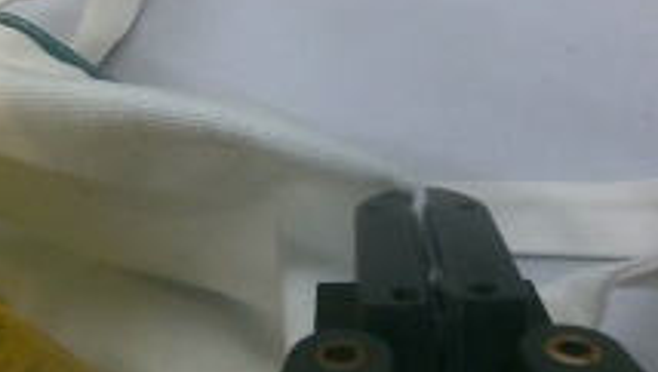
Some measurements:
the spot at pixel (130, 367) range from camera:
6.2 in
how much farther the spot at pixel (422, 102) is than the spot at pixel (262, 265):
2.6 in
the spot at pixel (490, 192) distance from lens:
7.4 in
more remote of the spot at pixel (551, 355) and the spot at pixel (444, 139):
the spot at pixel (444, 139)
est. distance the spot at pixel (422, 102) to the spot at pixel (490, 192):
1.8 in
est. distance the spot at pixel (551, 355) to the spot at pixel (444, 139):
5.8 in
